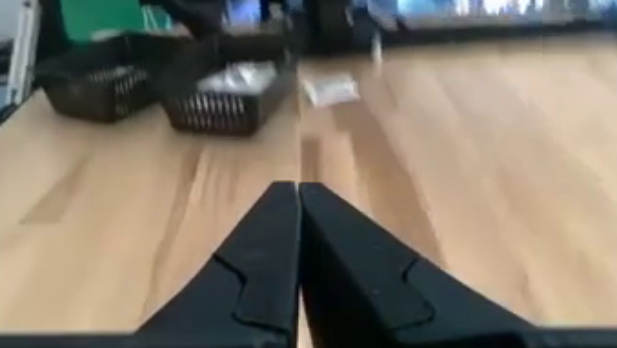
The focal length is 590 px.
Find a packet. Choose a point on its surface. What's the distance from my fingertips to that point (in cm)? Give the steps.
Where the fingertips would meet: pixel (307, 202), depth ≈ 10.9 cm
Packet: pixel (332, 88), depth ≈ 64.6 cm
Ahead = object depth − fingertip depth = 64.6 − 10.9 = 53.7 cm
Right of the fingertips ≈ 7.9 cm
Down from the fingertips ≈ -3.3 cm
Total distance = √(ahead² + right² + down²) = √(53.7² + 7.9² + (-3.3)²) = 54.4 cm
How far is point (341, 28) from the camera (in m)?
0.73
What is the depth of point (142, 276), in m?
0.38
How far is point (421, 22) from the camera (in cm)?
79.1
